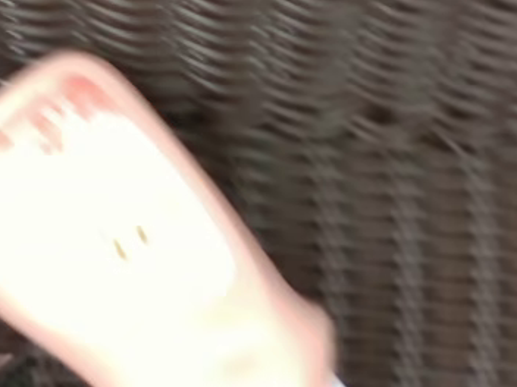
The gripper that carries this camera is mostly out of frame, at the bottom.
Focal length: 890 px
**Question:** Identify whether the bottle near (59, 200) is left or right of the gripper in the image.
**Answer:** left

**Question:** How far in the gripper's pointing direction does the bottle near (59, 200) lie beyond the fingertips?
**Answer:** 0.064 metres

